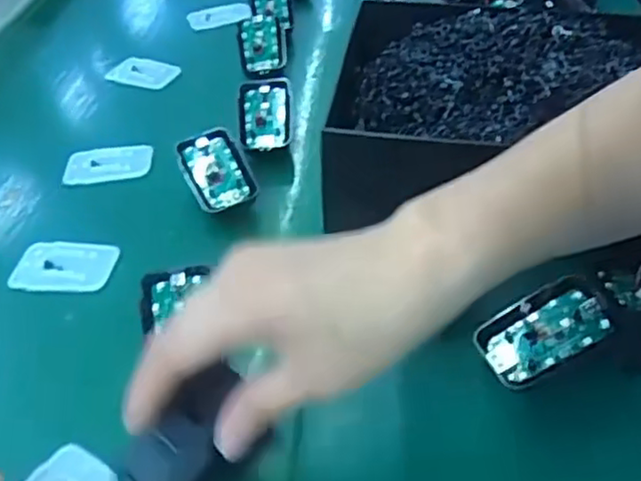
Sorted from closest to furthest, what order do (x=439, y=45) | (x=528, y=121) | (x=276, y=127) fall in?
(x=528, y=121) < (x=439, y=45) < (x=276, y=127)

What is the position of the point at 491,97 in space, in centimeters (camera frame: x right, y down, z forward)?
(11.1, -9.3, 42.7)

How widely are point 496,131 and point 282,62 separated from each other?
0.258 metres

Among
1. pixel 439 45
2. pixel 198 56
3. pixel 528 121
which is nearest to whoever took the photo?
pixel 528 121

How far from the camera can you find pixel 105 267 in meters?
0.448

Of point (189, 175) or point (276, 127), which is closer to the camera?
point (189, 175)

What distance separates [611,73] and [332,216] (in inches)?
8.00

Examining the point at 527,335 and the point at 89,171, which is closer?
the point at 527,335

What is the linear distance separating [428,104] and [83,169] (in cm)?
28.3

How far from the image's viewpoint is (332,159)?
1.307 ft

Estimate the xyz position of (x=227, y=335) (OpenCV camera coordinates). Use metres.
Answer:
(-0.034, 0.035, 0.241)

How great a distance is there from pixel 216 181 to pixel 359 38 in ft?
0.510

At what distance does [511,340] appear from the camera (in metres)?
0.355

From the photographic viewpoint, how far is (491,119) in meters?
0.416

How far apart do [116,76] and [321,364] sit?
0.478 m

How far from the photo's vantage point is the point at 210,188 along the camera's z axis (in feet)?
1.530

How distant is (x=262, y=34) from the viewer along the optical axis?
0.617 m

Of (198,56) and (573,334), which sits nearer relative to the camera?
(573,334)

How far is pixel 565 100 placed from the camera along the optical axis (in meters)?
0.413

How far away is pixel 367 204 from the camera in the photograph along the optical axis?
41.5 cm

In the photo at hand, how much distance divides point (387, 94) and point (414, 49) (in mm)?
54

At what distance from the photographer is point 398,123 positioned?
423mm

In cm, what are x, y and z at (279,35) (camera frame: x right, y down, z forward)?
(-3.9, -19.4, 61.6)
